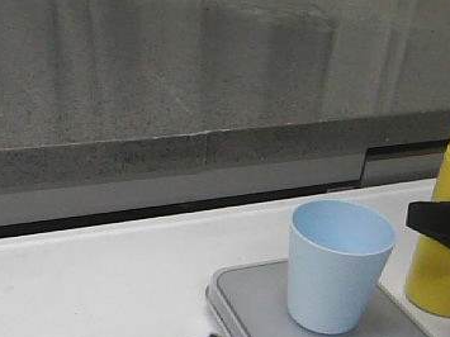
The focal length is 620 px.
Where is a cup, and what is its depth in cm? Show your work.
Position in the image: (339, 238)
Opposite edges: (328, 334), (347, 202)
Size in the image = sqrt((347 - 328)**2 + (334 - 202)**2) = 133 px
Physical size ~ 10.1 cm
Distance = focal length * physical size / size in the image = 620 * 10.1 / 133 = 47.1 cm
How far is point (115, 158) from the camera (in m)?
0.608
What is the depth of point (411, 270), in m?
0.570
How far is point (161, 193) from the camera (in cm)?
66.5
